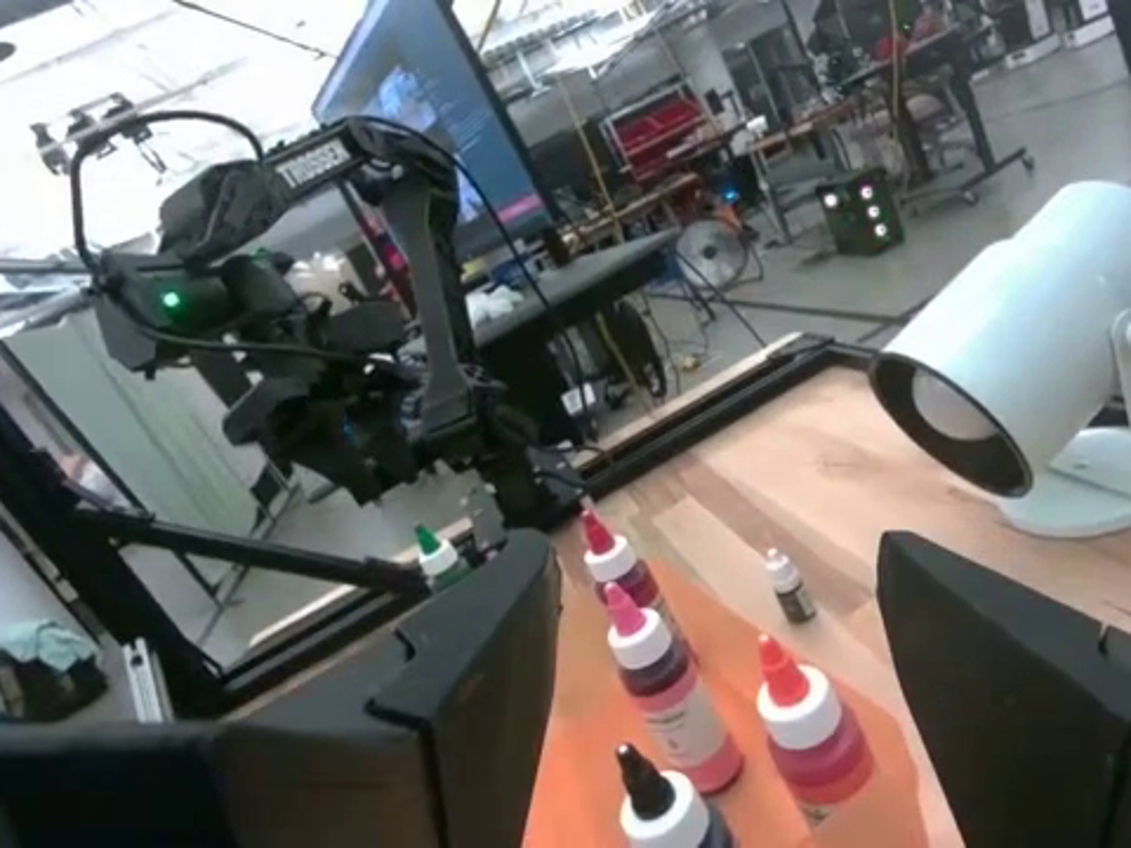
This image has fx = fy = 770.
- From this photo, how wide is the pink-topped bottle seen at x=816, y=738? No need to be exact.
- 3 cm
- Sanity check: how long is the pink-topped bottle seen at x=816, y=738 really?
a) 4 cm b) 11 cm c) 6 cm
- c
